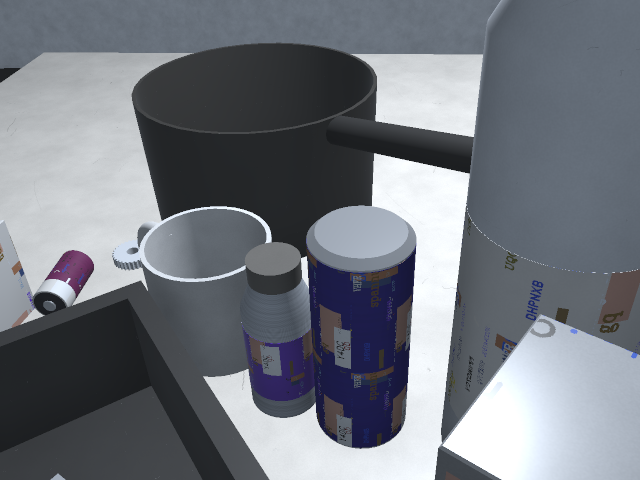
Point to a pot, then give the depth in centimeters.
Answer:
[276,160], 45.5 centimeters

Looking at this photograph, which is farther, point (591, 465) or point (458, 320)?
point (458, 320)

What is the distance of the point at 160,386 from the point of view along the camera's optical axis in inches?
14.38

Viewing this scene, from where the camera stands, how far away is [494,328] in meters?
0.27

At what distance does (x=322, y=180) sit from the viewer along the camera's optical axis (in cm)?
48.1

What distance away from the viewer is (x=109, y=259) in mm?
521

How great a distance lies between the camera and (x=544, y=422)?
176 mm

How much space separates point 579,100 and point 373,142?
22.7 cm

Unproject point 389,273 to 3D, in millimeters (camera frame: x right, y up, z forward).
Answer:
(32, -15, 288)

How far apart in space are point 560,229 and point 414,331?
0.22 m

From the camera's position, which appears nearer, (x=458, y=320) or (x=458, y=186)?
(x=458, y=320)

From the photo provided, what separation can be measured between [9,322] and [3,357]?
0.12 m

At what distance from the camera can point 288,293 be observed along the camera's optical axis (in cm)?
33.7

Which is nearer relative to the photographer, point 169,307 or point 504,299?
point 504,299

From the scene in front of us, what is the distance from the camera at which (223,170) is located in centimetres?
46.0

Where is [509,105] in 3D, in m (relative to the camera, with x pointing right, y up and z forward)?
(0.067, 0.047, 0.224)

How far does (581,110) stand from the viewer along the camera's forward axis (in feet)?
0.68

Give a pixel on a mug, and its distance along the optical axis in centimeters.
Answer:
[203, 300], 37.3 centimeters

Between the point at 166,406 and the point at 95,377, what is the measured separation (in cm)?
4.6
